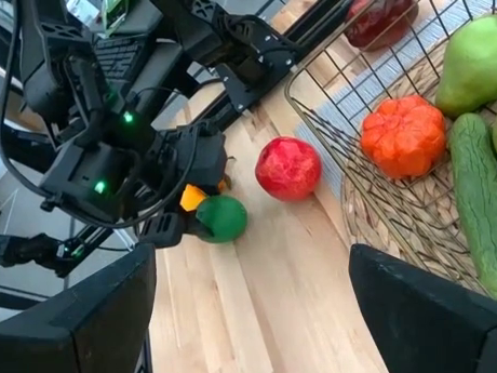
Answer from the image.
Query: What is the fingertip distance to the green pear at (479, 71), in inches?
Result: 12.4 in
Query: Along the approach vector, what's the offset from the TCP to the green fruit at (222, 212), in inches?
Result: 13.2 in
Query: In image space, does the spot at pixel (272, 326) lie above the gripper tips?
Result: no
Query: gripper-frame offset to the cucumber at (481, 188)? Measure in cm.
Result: right 19.6 cm, then down 3.5 cm, then forward 16.9 cm
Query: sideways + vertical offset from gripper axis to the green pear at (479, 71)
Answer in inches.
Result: right 8.3 in, then up 2.1 in
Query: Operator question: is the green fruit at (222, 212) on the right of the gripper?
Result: no
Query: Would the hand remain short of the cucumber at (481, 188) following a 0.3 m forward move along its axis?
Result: no
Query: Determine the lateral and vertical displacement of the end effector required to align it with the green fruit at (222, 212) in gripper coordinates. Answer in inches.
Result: left 0.6 in, then down 5.0 in
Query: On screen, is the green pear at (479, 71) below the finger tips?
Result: no
